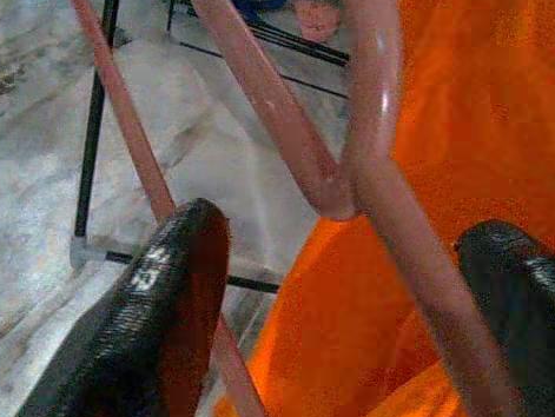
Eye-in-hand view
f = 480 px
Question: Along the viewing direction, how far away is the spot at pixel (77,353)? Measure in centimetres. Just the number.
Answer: 6.2

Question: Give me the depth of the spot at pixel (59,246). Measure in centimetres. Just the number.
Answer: 80.9

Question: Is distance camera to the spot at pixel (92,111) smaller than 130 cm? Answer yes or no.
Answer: yes

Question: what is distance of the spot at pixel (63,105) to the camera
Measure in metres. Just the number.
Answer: 0.967

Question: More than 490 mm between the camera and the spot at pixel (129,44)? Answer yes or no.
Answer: yes

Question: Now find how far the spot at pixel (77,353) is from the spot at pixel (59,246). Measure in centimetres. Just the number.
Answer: 81.9

